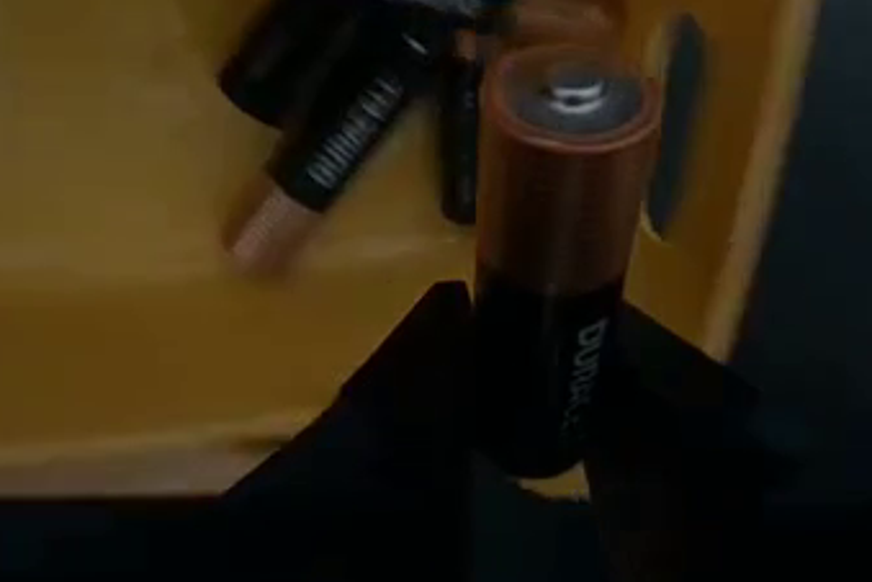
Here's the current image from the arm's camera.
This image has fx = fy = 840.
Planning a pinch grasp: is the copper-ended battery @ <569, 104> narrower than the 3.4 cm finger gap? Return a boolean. true
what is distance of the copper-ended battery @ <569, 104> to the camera around 7.4 cm
